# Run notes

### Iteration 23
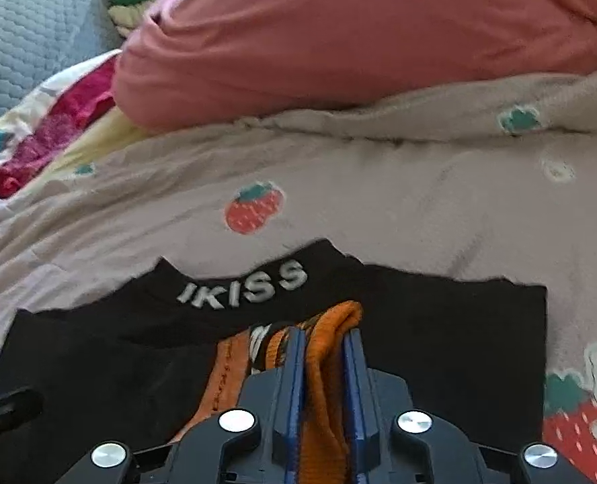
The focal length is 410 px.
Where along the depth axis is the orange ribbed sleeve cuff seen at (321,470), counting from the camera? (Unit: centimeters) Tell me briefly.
Approximately 9.3 centimetres.
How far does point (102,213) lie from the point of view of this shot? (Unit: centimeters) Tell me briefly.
Looks like 43.9 centimetres.

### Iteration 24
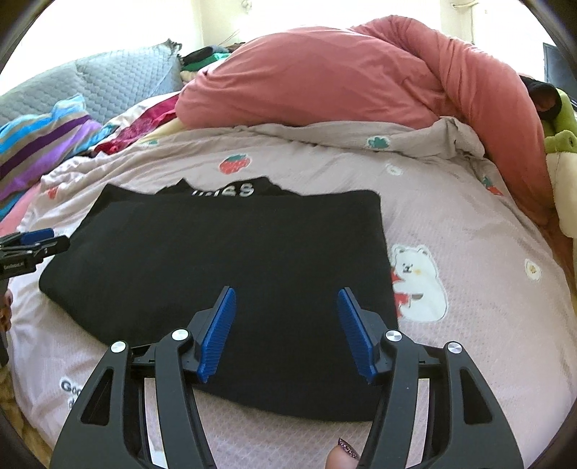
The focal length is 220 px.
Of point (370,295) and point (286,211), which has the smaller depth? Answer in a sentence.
I'd say point (370,295).
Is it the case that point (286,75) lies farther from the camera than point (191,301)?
Yes.
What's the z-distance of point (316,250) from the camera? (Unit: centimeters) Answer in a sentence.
It's 19.9 centimetres away.
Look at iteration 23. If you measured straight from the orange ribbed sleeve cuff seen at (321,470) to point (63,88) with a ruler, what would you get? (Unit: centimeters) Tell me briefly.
Roughly 106.6 centimetres.
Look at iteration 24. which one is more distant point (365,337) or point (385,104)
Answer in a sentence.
That's point (385,104).
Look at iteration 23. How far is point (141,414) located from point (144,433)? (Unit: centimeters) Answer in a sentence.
The distance is about 1.5 centimetres.
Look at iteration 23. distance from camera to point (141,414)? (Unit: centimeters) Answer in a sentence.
It's roughly 21.6 centimetres from the lens.
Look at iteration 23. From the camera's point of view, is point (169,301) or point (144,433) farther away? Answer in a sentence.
My answer is point (169,301).
